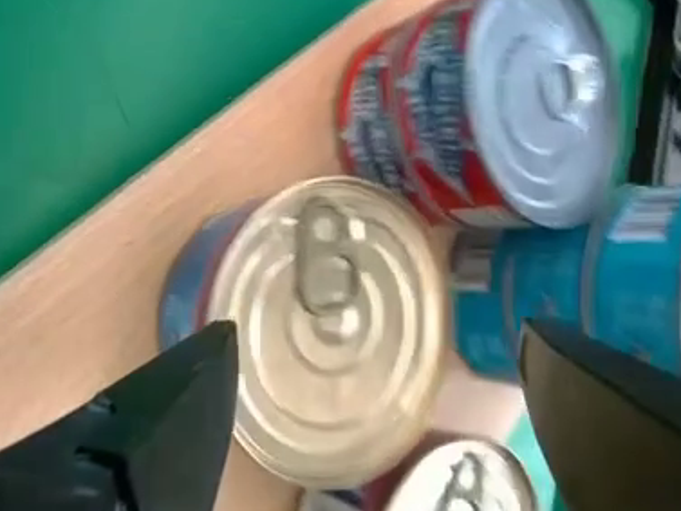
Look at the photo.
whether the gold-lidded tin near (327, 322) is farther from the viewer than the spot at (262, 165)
No.
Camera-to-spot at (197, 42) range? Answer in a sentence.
The spot at (197, 42) sits 23.3 cm from the camera.
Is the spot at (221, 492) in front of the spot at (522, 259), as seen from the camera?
Yes.
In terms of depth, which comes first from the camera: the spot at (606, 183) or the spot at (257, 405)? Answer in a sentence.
Out of the spot at (606, 183) and the spot at (257, 405), closest to the camera is the spot at (257, 405).
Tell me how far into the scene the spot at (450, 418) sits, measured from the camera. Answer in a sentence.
The z-distance from the camera to the spot at (450, 418) is 25.8 cm.
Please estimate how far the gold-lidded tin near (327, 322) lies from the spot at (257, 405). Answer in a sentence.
As the crow flies, the gold-lidded tin near (327, 322) to the spot at (257, 405) is 3.3 cm.
